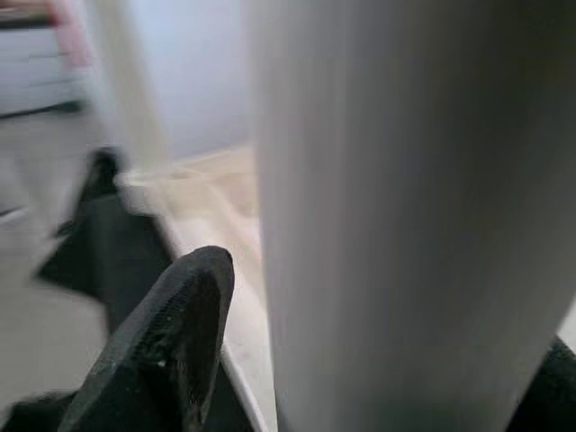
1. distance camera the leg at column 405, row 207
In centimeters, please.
Close to 8.4 cm.
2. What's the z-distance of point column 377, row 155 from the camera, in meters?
0.082 m.
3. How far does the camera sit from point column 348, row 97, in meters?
Approximately 0.064 m.
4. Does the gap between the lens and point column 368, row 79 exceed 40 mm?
yes
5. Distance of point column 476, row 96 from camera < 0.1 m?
yes
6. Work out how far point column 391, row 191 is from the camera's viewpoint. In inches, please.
3.3 in or so.
